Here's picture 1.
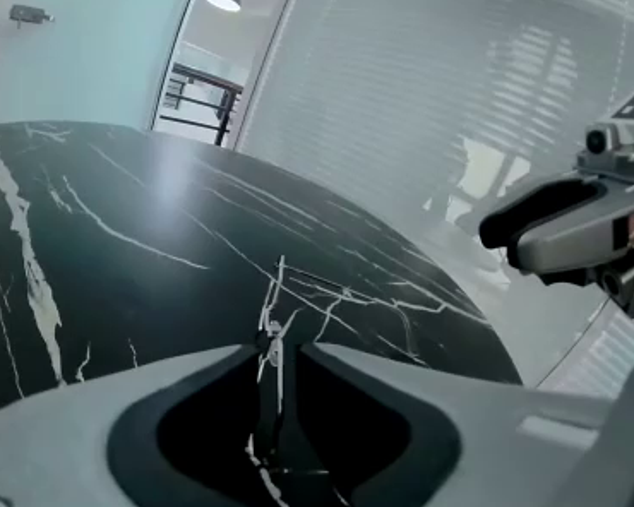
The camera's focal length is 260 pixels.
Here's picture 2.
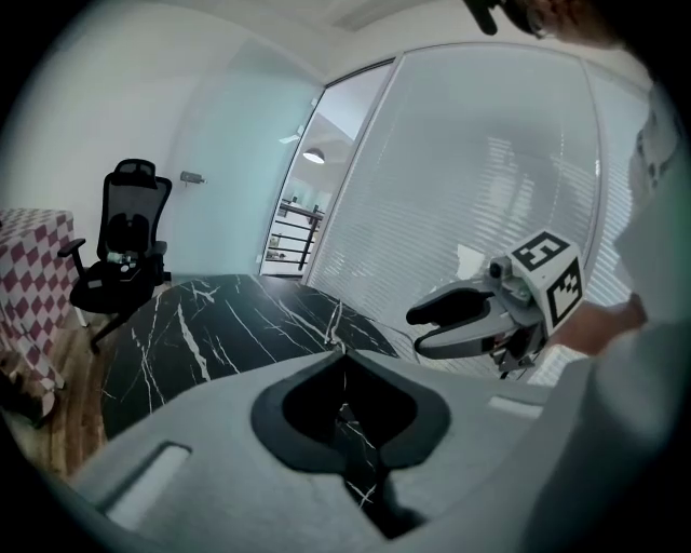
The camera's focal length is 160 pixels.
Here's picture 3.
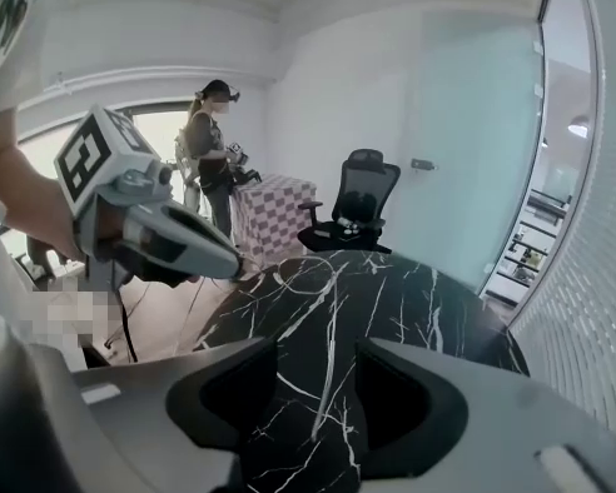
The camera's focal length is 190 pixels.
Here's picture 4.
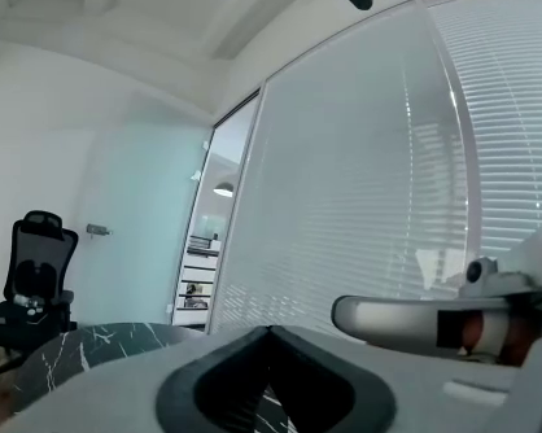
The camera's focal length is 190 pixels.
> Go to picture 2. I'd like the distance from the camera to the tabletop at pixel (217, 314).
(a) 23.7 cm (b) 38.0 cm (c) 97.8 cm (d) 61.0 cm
b
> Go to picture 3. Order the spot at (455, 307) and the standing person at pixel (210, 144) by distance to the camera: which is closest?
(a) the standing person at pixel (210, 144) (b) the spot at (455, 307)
b
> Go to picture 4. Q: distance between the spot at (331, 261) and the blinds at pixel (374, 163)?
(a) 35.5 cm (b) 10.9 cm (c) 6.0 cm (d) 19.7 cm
a
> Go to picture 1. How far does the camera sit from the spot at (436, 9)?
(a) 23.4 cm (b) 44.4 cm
b
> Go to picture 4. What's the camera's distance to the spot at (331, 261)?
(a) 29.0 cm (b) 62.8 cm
b
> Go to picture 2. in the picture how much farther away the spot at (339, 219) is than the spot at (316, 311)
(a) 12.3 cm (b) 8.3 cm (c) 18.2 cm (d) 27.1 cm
d
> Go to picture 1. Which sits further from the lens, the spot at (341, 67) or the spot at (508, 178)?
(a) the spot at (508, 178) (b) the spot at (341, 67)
b
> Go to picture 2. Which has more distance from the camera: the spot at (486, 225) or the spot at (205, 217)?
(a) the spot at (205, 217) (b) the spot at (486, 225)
a
